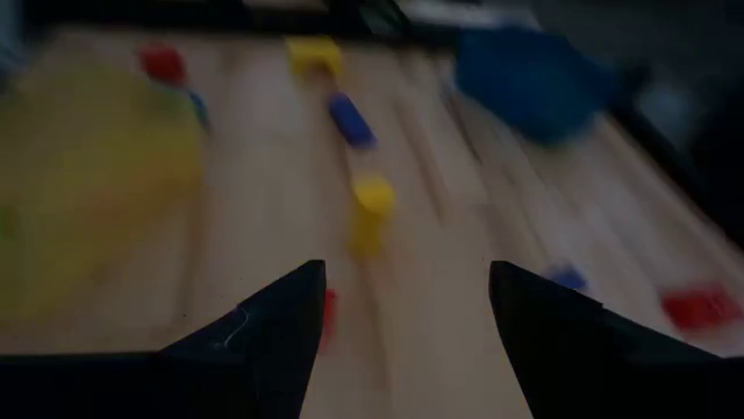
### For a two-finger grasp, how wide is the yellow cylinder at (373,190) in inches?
1.1 inches

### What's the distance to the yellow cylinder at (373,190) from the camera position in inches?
10.7 inches

